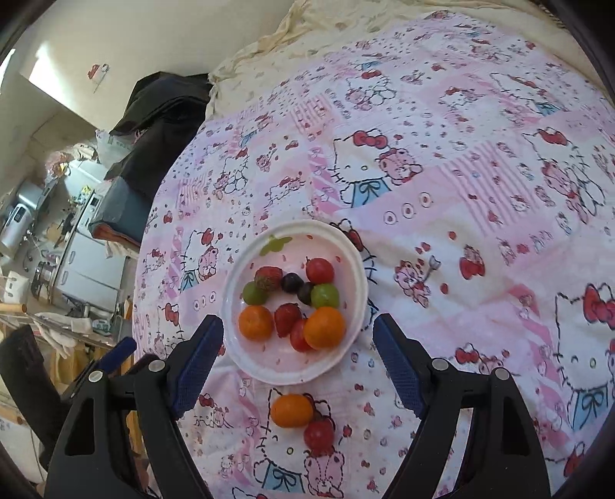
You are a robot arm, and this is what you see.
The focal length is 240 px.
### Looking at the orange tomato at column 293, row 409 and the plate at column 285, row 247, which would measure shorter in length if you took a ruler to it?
the orange tomato

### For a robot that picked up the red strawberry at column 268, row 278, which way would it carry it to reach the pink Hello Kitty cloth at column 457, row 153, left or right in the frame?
right

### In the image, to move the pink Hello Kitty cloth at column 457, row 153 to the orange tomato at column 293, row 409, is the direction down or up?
down

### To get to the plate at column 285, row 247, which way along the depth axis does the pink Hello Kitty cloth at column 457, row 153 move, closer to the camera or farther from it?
farther

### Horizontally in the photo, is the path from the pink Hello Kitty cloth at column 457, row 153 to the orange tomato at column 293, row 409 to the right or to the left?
left

